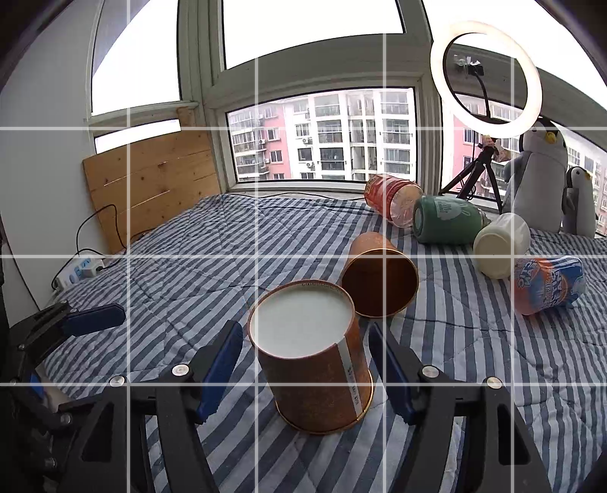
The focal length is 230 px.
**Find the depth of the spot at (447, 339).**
18.1 cm

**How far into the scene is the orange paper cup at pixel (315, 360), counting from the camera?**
9.1 cm

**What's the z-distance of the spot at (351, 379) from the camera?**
10.8 cm

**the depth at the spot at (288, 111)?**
62.6 cm

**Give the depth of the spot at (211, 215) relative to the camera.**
56.2 cm

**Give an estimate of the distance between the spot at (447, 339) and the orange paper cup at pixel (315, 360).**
16.0 cm

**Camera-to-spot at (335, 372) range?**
9.9 cm

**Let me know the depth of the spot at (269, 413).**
14.4 cm

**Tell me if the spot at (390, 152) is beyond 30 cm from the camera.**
Yes

